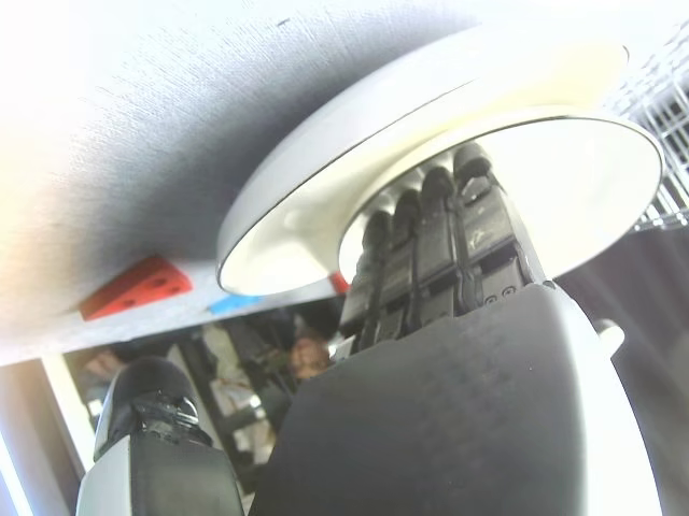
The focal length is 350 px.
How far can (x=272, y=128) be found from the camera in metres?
0.111

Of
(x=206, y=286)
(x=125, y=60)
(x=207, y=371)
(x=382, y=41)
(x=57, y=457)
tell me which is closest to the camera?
(x=125, y=60)

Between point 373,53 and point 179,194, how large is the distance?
0.253 feet

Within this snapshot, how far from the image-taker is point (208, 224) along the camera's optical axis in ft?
0.500

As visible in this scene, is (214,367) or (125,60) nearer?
(125,60)

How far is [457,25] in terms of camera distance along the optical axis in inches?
4.16

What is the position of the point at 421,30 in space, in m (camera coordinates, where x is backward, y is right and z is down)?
(-0.101, 0.015, -0.070)

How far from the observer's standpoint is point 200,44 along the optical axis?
73 mm

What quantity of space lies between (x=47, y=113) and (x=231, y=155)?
0.050m

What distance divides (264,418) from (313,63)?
8.570ft

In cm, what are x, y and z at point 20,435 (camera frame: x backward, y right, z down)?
(-36.6, -37.2, 17.3)

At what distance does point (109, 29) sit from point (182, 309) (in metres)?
0.233

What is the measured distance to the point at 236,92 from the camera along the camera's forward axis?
0.295 ft

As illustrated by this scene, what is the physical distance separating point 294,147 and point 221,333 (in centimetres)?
243.5

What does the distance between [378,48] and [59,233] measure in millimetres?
112

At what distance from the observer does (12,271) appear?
0.113 metres

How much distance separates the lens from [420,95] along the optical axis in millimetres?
78

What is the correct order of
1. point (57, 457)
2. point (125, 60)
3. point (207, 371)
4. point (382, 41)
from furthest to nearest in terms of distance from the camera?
point (207, 371) → point (57, 457) → point (382, 41) → point (125, 60)

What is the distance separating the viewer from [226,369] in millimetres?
2315

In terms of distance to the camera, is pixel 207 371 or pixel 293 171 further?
pixel 207 371

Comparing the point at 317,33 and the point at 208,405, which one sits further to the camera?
the point at 208,405

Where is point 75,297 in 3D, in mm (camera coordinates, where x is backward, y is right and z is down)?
(-156, -130, 10)

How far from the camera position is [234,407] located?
7.656 feet
